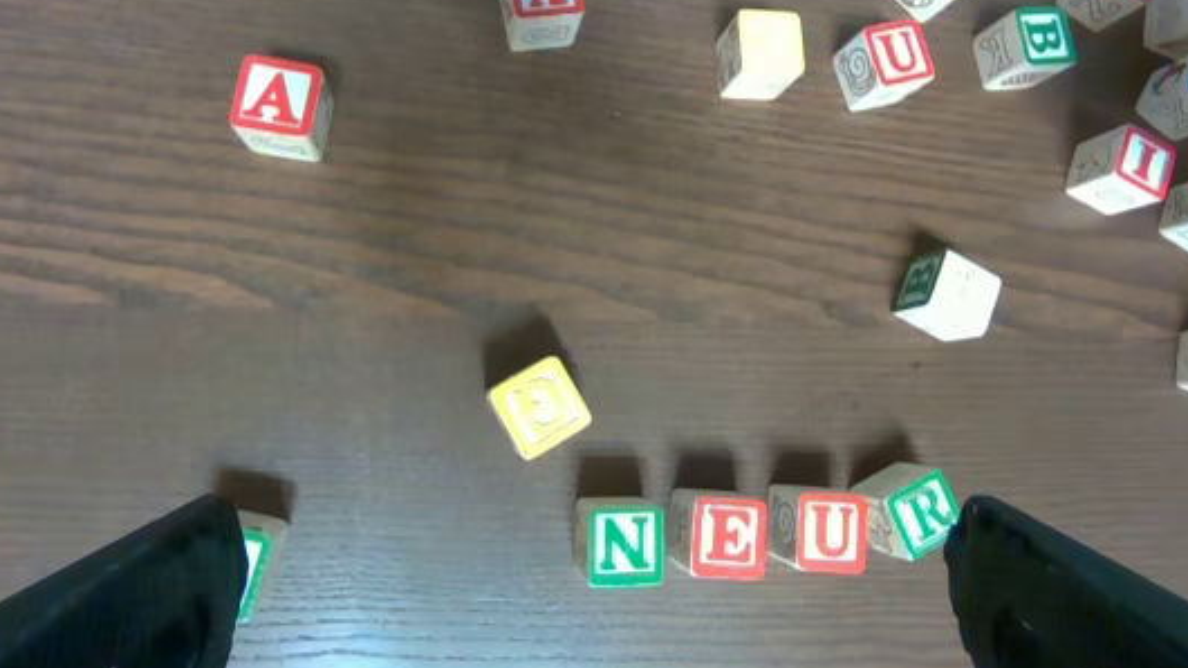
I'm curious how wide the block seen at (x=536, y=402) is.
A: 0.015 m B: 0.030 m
B
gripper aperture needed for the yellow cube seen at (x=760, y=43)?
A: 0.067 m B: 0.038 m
B
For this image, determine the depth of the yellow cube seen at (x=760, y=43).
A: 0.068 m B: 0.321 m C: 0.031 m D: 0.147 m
B
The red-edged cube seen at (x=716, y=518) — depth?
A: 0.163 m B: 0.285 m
B
